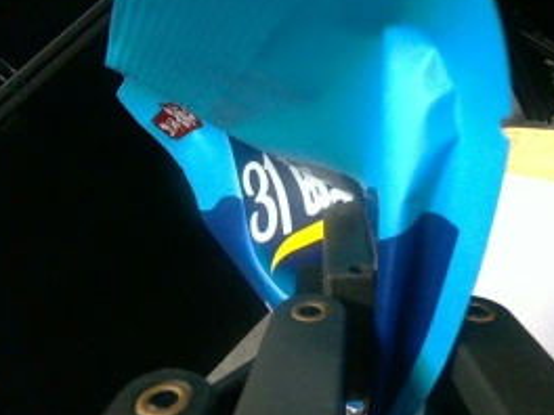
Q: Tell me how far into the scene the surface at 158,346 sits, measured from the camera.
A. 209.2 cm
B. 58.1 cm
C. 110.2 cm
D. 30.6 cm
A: C
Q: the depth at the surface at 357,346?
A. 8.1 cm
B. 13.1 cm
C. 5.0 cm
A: A
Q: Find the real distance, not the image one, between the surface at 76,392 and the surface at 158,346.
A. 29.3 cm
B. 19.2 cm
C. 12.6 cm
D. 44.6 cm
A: B
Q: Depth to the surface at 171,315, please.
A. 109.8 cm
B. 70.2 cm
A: A
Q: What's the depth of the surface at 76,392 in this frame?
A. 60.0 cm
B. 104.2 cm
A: B
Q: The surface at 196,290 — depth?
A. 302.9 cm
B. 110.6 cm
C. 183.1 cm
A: B
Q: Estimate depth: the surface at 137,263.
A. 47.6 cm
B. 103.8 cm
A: B
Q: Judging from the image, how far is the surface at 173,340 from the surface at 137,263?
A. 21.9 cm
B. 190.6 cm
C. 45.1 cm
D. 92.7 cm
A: A
